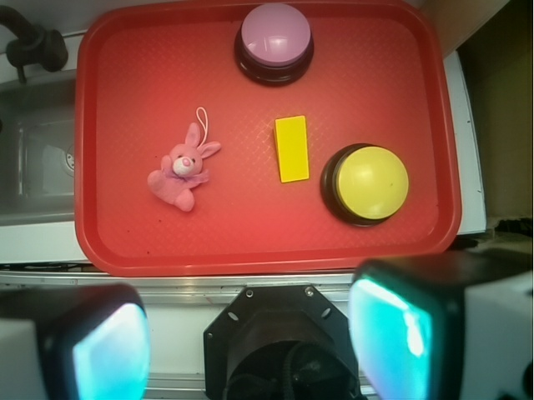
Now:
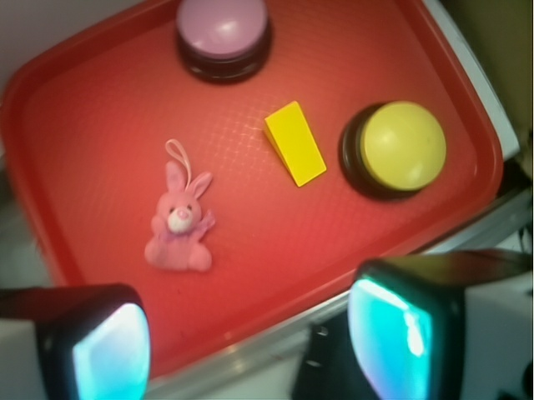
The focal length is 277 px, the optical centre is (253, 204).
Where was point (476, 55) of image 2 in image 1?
[479, 141]
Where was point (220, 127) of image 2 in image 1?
[242, 114]
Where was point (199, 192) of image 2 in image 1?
[206, 155]
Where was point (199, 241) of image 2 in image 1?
[191, 189]
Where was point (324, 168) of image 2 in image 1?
[307, 177]
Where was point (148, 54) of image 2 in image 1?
[213, 38]
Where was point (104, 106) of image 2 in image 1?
[165, 63]
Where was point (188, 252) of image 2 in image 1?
[178, 192]
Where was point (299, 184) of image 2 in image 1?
[282, 180]
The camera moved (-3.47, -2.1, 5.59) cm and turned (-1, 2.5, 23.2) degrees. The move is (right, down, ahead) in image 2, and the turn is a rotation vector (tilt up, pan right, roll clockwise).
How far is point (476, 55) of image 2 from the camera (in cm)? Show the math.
Same point in image 1: (479, 141)
Lens distortion: too large to triangulate
Depth ≈ 28.3 cm
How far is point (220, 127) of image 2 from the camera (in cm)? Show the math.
Same point in image 1: (242, 114)
Lens distortion: small
Without the rotation = (242, 114) rotated by (1, -2.5, -23.2) degrees = (194, 122)
Shift in x = 194 - 220 = -26 px
Pixels from centre = 194 - 253 = -59 px
Depth = (focal length * move right - pixels from centre * move ahead) / shift = (277 * (-3.47) - (-59) * 5.59) / (-26) = (-961.19 - (-329.81)) / (-26) = -631.38 / (-26) = 24.3 cm
